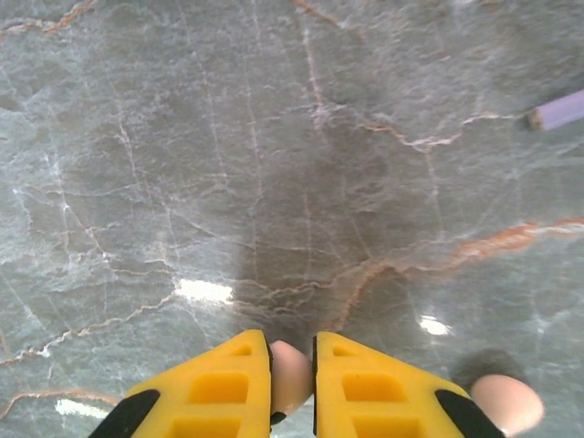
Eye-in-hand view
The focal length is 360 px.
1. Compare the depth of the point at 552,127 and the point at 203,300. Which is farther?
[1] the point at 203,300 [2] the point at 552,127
1
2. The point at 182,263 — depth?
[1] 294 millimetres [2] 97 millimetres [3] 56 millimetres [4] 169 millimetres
2
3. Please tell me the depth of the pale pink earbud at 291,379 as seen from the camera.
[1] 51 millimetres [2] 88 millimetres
2
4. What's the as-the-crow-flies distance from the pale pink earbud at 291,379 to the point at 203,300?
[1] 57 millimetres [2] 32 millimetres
2
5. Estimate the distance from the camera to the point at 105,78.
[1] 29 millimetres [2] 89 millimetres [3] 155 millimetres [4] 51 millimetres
2
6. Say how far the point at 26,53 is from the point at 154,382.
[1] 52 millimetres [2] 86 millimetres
2
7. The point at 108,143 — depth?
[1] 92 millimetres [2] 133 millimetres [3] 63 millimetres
1
